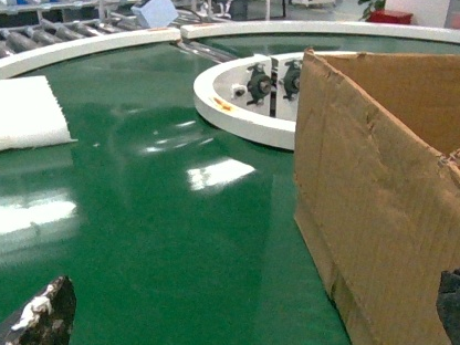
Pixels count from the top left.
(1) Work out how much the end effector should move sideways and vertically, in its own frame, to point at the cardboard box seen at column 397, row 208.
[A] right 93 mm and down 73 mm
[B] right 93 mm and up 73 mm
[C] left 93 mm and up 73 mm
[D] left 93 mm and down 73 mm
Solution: A
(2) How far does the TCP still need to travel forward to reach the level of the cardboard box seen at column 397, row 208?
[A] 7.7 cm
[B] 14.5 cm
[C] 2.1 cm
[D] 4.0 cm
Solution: B
